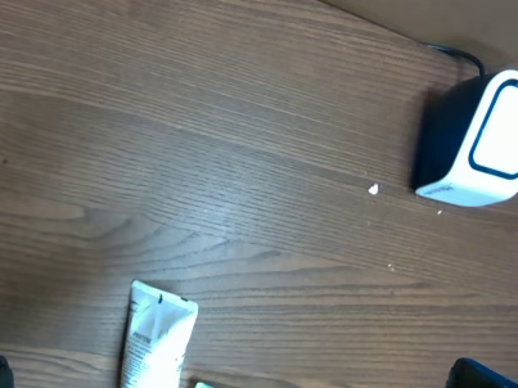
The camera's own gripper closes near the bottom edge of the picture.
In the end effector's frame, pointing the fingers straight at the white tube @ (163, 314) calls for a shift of 1.9 inches to the left and 5.3 inches down.
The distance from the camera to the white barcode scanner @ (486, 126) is 15.1 inches.
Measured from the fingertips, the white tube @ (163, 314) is 9.7 inches away.
